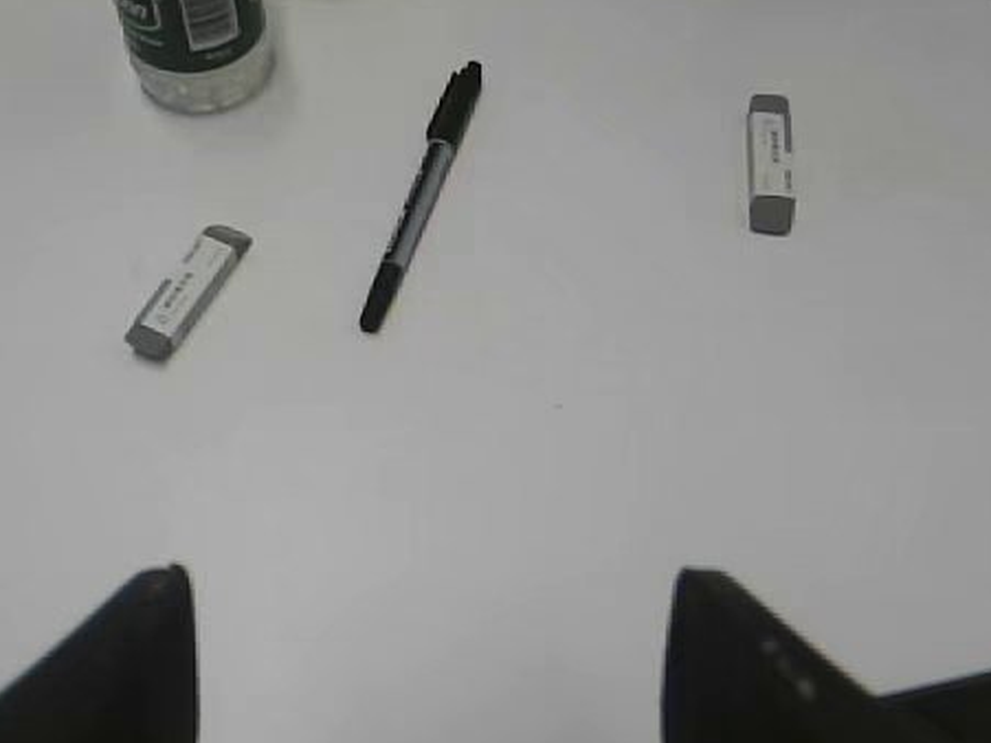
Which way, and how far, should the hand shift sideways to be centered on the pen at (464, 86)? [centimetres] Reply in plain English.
The arm's lateral step to align the jaws with the pen at (464, 86) is 2.0 centimetres to the right.
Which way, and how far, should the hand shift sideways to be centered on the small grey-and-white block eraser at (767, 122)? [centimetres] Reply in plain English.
The arm's lateral step to align the jaws with the small grey-and-white block eraser at (767, 122) is 14.2 centimetres to the right.
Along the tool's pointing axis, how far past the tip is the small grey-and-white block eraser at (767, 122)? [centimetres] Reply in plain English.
For the fingertips to be even with the small grey-and-white block eraser at (767, 122), the arm must advance 34.2 centimetres.
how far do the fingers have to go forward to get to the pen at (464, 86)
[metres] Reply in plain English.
The fingertips would draw level with the pen at (464, 86) after a forward move of 0.359 metres.
